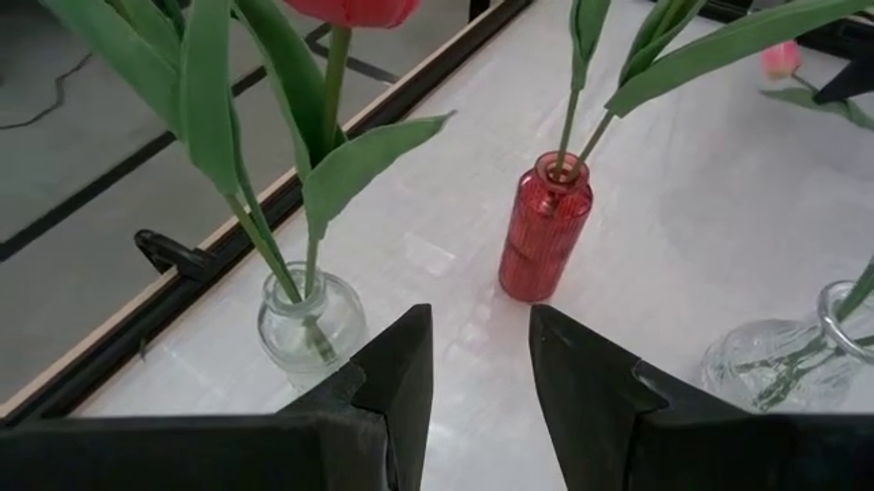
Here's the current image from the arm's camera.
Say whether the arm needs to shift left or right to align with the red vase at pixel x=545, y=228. right
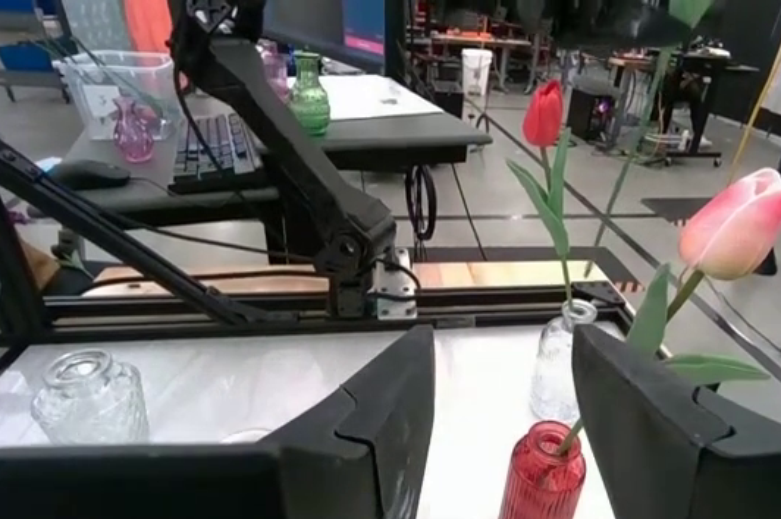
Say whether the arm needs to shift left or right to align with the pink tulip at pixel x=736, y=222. right
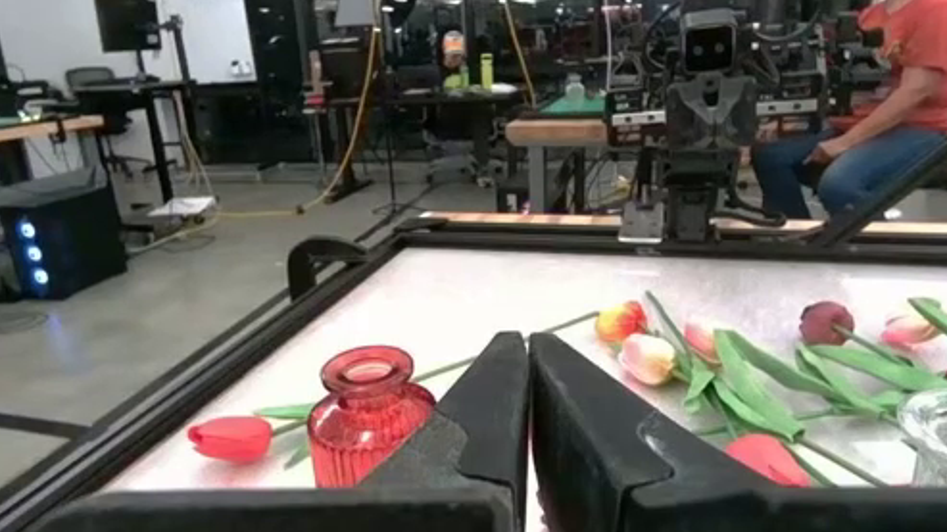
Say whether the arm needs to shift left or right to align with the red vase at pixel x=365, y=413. left
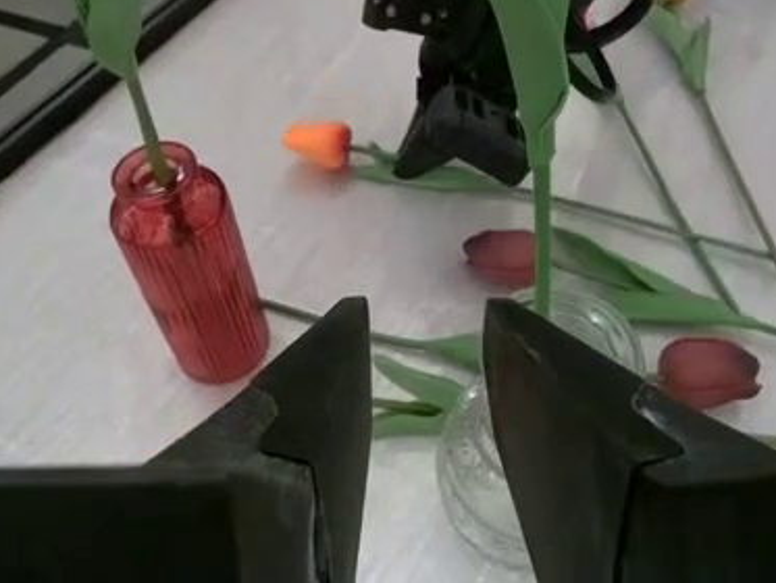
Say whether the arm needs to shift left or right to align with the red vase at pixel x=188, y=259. left
